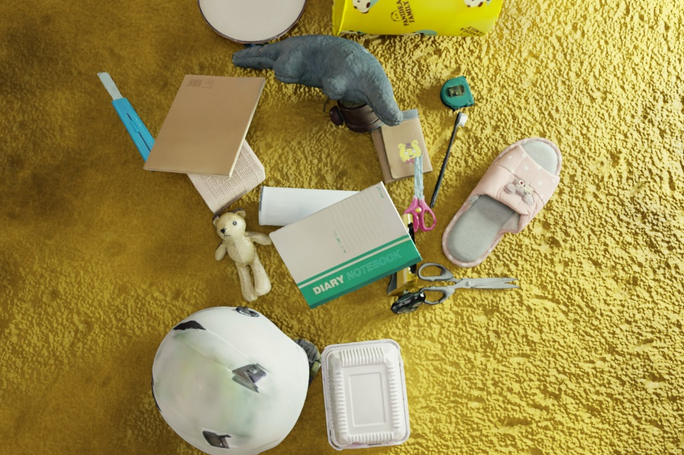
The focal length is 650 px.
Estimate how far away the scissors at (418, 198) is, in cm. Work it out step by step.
Edges: (414, 158), (430, 230)
Actual size across the line of sight ≈ 12.6 cm
Apparent size = sqrt((430 - 414)^2 + (230 - 158)^2) = 74 px
Depth = focal length * actual size / apparent size = 650 * 12.6 / 74 = 110.7 cm
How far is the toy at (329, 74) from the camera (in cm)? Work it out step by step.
Edges: (234, 52), (403, 119)
Actual size across the line of sight ≈ 29.8 cm
Apparent size = sqrt((403 - 234)^2 + (119 - 52)^2) = 182 px
Depth = focal length * actual size / apparent size = 650 * 29.8 / 182 = 106.4 cm
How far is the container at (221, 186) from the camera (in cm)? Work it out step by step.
Edges: (200, 195), (257, 157)
Actual size across the line of sight ≈ 11.5 cm
Apparent size = sqrt((257 - 200)^2 + (195 - 157)^2) = 69 px
Depth = focal length * actual size / apparent size = 650 * 11.5 / 69 = 108.3 cm
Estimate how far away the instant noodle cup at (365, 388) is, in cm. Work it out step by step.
Edges: (359, 341), (370, 447)
Actual size across the line of sight ≈ 17.3 cm
Apparent size = sqrt((370 - 359)^2 + (447 - 341)^2) = 107 px
Depth = focal length * actual size / apparent size = 650 * 17.3 / 107 = 105.1 cm
